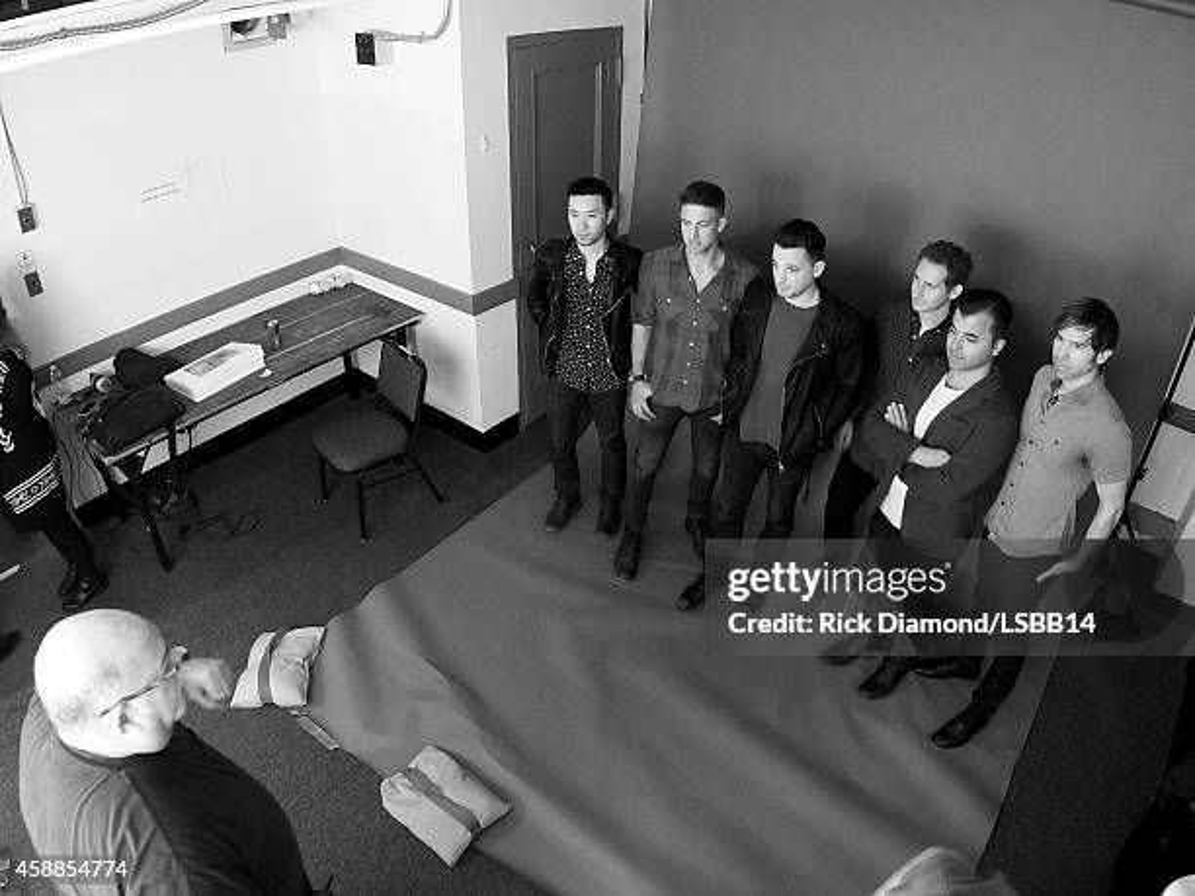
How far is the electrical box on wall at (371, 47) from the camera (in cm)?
389.5
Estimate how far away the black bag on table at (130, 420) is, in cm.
350.2
